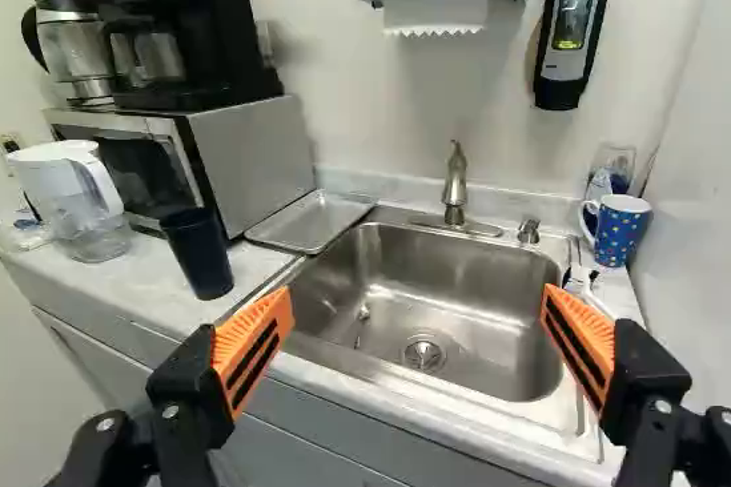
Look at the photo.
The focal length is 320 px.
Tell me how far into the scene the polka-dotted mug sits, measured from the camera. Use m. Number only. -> 0.61
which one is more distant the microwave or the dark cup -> microwave
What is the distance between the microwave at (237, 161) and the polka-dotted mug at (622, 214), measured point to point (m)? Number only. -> 0.83
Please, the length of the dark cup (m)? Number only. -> 0.17
